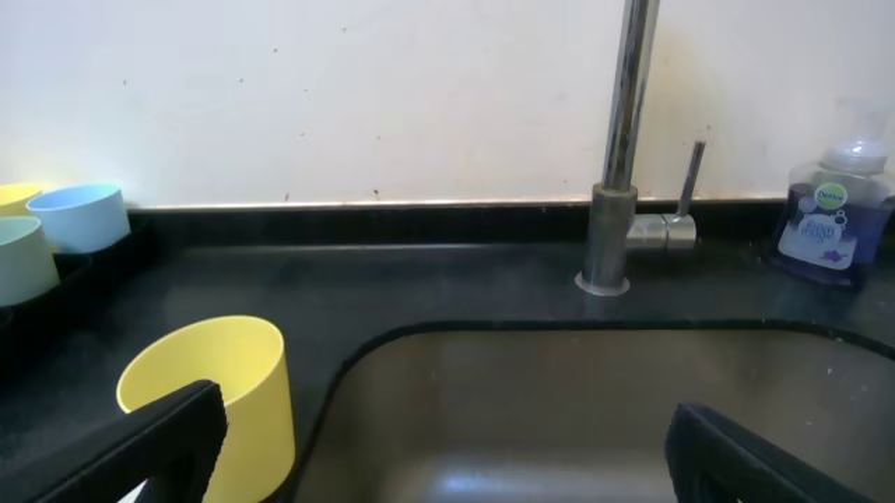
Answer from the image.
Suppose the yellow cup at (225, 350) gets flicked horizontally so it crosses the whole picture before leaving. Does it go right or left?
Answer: right
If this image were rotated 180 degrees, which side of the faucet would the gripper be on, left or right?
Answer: right
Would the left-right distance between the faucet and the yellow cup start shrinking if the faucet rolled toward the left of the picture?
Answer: yes
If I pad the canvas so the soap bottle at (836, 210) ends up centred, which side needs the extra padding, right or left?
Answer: right
